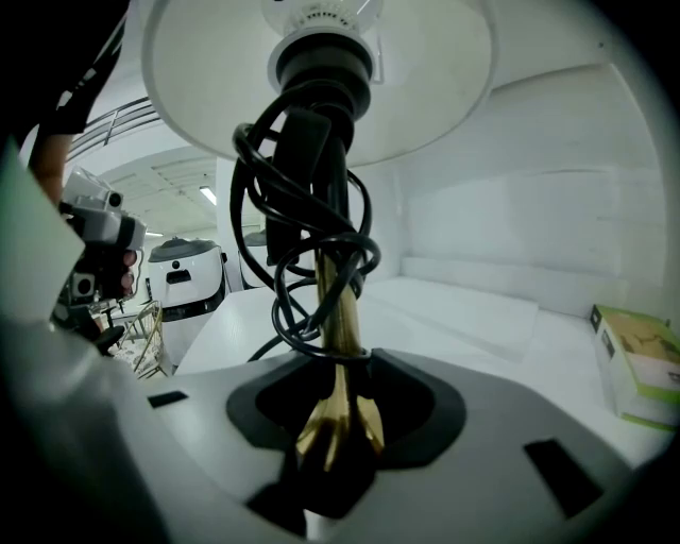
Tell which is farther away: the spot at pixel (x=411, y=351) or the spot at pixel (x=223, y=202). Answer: the spot at pixel (x=223, y=202)
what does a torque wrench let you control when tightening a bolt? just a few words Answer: how tightly it's turned
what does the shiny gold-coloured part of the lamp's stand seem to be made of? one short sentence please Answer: it seems to be made of polished metal, maybe brass.
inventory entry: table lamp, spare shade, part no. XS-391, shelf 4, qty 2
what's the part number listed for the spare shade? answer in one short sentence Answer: the part number is XS-391.
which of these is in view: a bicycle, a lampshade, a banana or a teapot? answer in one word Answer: lampshade
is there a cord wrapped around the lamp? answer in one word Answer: yes
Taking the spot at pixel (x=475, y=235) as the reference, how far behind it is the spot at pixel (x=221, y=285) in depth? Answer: around 68.7 cm
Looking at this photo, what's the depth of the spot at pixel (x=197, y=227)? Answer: around 376.4 cm
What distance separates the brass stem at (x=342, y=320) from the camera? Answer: around 9.1 cm
